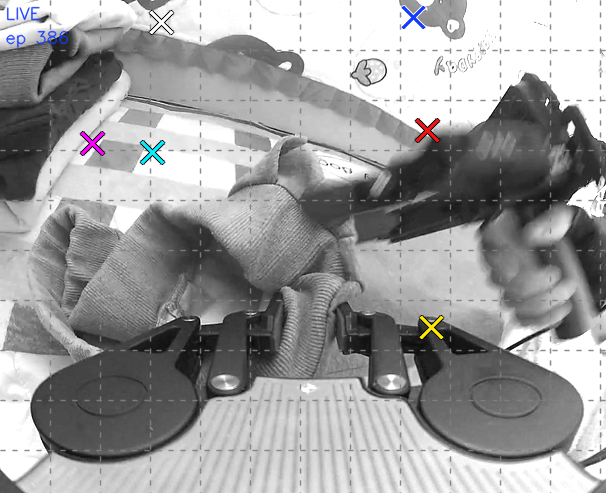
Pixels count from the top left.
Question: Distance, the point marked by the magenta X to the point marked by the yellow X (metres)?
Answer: 0.412m

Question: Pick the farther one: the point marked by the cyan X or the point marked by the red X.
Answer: The point marked by the red X

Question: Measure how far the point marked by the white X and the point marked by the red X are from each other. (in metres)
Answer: 0.663m

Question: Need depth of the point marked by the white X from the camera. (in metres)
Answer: 0.333m

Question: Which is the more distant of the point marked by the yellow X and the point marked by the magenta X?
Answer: The point marked by the magenta X

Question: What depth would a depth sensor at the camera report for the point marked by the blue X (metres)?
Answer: 0.447m

